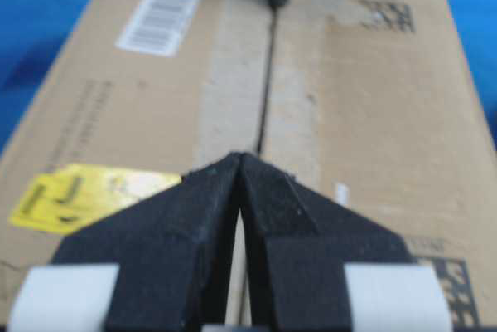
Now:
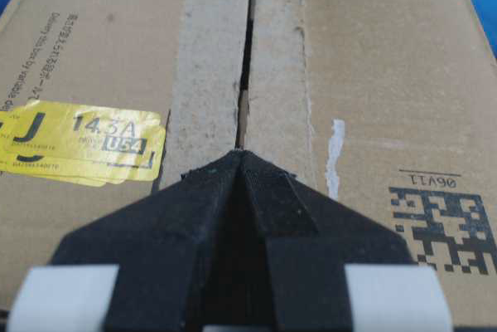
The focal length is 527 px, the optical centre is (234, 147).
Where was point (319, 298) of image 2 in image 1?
on the gripper
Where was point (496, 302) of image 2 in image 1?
out of view
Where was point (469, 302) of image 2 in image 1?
out of view
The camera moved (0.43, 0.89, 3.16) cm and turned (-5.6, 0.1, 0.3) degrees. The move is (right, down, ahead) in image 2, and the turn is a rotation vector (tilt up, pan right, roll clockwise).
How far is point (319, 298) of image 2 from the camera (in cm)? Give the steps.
In image 1: it moves with the camera, so can't triangulate
Depth ≈ 6.6 cm
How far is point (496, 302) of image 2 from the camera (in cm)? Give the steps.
In image 1: out of view, so can't triangulate
Depth ≈ 14.8 cm
